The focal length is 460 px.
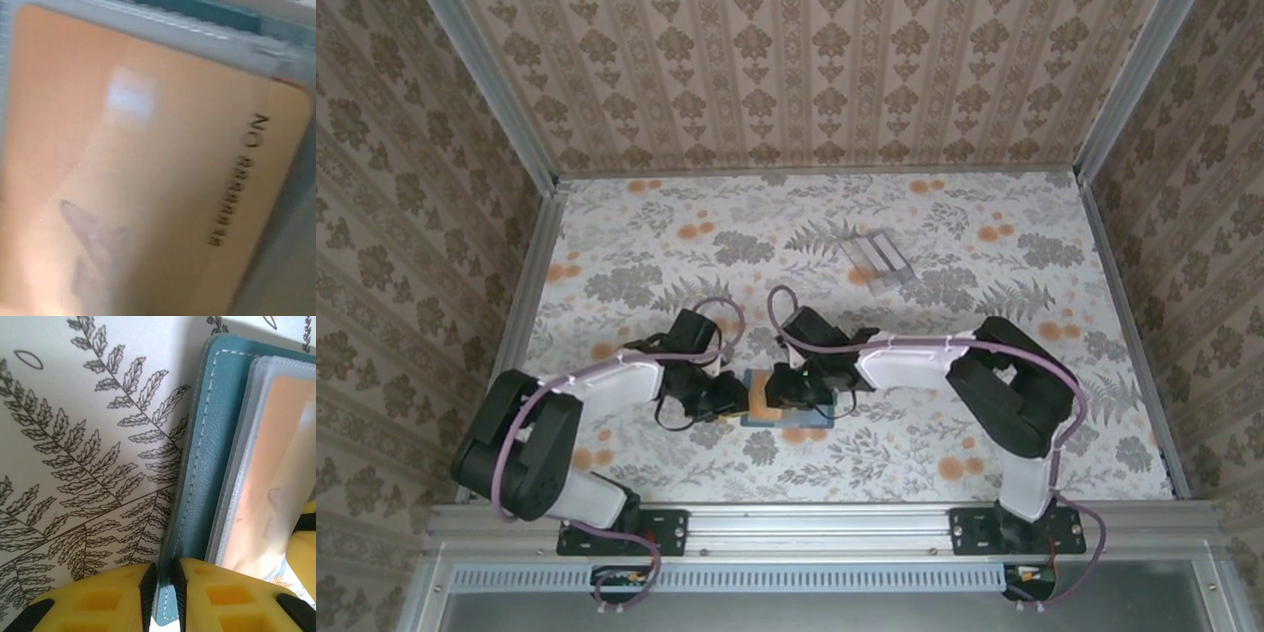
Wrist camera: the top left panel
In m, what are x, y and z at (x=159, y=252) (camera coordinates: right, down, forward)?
(0.000, 0.017, 0.084)

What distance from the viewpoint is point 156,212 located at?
0.267ft

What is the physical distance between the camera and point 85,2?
0.251ft

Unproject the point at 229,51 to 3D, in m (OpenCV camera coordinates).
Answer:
(0.010, -0.016, 0.070)

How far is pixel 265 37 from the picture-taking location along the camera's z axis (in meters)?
0.07

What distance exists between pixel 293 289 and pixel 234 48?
1.60 inches

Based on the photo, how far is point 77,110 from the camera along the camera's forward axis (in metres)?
0.08

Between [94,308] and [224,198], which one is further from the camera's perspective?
[94,308]

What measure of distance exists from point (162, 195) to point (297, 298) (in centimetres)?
2.8

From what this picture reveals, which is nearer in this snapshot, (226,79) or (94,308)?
(226,79)

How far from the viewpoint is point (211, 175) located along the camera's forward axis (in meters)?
0.08

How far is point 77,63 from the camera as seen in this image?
3.12 inches

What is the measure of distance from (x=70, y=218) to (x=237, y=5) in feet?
0.17

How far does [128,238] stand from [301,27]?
0.152ft

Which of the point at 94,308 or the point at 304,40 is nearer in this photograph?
the point at 304,40

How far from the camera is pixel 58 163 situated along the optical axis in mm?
88

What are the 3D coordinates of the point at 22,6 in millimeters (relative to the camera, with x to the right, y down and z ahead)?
(-24, -27, 80)

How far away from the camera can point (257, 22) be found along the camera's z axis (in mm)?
73

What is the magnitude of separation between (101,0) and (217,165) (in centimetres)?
3.3

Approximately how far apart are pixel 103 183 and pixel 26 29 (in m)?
0.03

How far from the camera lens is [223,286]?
0.08 metres
